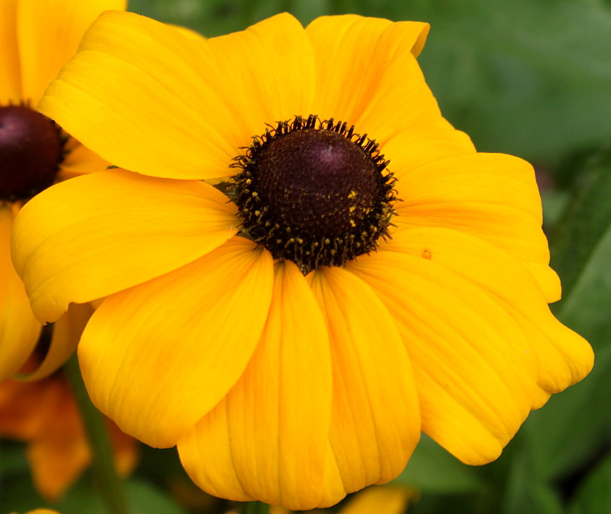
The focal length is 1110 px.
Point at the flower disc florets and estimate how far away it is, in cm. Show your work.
Location: (313, 193)
Opposite edges: (233, 164), (391, 213)
Apparent size = √((391 - 233)² + (213 - 164)²) = 165 px
True size ≈ 2.2 cm
Distance from the camera = focal length · true size / apparent size = 1110 · 2.2 / 165 = 14.8 cm
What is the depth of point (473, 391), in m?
0.14
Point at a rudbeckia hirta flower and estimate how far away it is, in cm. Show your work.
Location: (294, 257)
Opposite edges: (41, 102), (534, 408)
Apparent size = √((534 - 41)² + (408 - 102)²) = 580 px
True size ≈ 7.4 cm
Distance from the camera = focal length · true size / apparent size = 1110 · 7.4 / 580 = 14.2 cm
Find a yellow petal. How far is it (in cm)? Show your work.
Location: (456, 349)
Opposite edges: (401, 233), (505, 443)
Apparent size = √((505 - 401)² + (443 - 233)²) = 234 px
True size ≈ 2.9 cm
Distance from the camera = focal length · true size / apparent size = 1110 · 2.9 / 234 = 13.8 cm
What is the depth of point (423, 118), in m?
0.16
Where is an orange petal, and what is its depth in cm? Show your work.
Location: (366, 383)
Opposite edges: (345, 271), (384, 481)
Apparent size = √((384 - 345)² + (481 - 271)²) = 214 px
True size ≈ 2.6 cm
Distance from the camera = focal length · true size / apparent size = 1110 · 2.6 / 214 = 13.5 cm
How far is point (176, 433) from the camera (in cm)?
13.0
